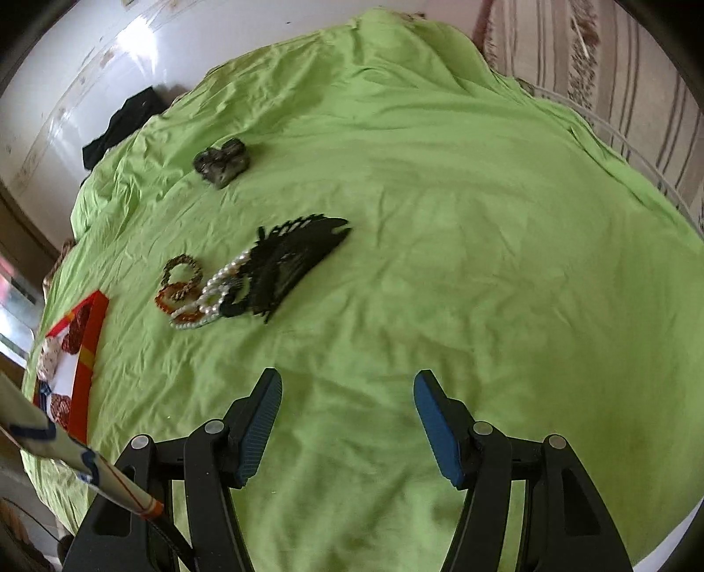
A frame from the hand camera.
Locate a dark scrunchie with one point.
x=222, y=165
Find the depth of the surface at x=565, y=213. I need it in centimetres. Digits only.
17.3
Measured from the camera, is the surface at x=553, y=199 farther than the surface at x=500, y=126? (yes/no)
No.
